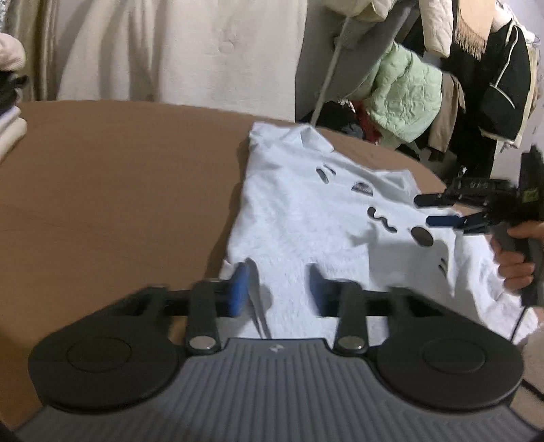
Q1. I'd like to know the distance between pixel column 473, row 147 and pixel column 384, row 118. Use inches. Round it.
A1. 32 inches or so.

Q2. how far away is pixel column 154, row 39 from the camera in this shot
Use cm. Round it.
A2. Around 55 centimeters.

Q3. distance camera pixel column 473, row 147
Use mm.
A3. Around 1216 millimeters.

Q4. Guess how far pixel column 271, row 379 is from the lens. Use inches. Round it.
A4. Maybe 2 inches.

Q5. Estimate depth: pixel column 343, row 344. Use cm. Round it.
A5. 6 centimeters or so.

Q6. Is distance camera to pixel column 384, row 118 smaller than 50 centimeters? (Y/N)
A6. N

